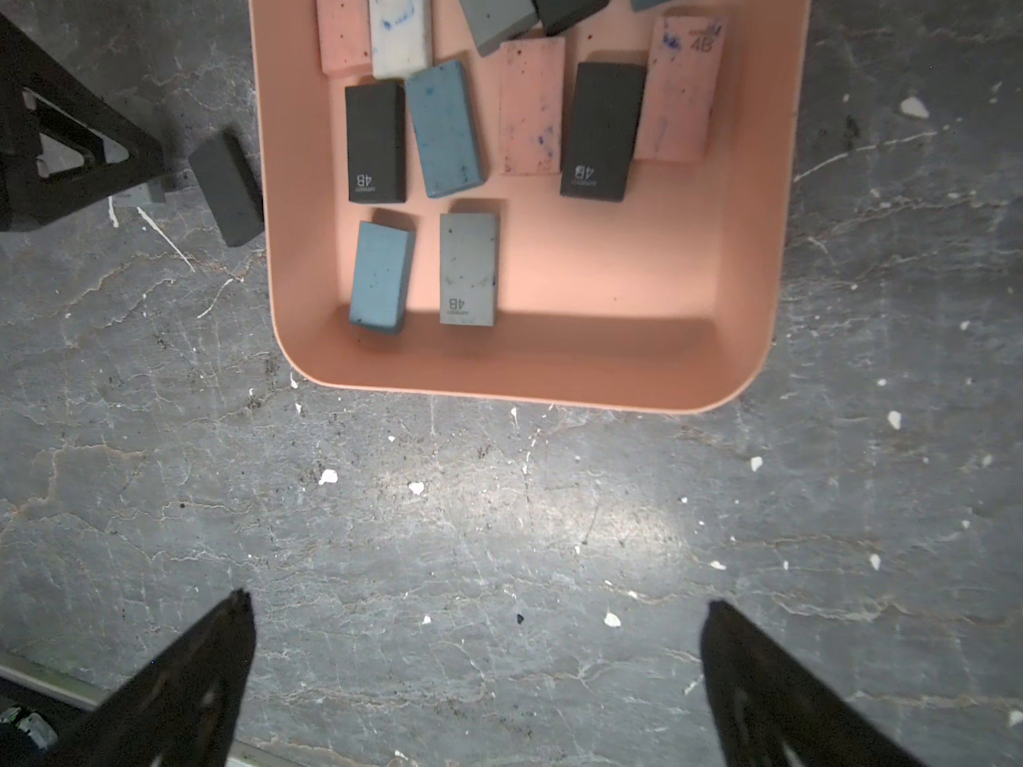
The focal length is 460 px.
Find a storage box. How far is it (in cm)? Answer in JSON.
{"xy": [630, 293], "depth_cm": 19.4}
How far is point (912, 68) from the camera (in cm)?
15.8
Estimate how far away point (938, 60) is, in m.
0.156
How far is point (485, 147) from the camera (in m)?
0.196
